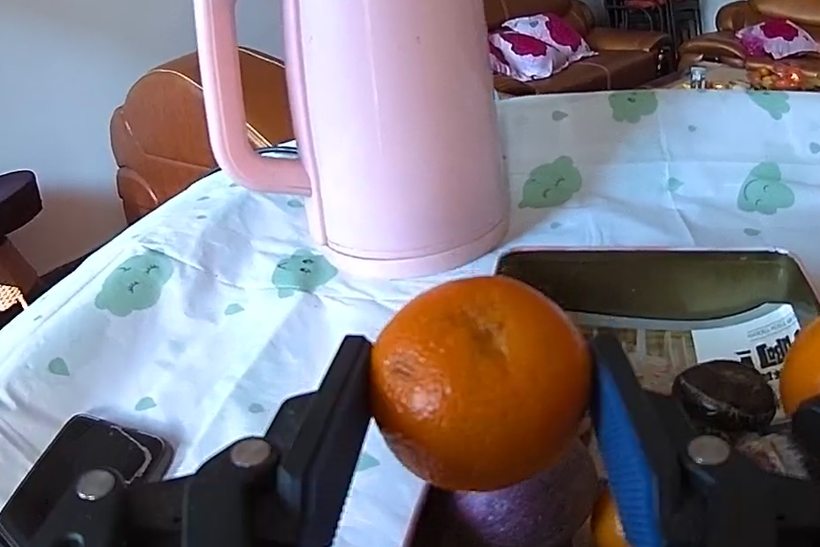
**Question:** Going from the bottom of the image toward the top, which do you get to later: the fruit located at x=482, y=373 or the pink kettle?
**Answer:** the pink kettle

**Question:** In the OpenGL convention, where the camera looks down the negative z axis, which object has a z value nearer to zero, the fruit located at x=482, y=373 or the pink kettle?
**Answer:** the fruit

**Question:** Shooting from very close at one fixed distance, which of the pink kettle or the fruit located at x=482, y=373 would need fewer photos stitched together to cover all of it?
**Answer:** the fruit

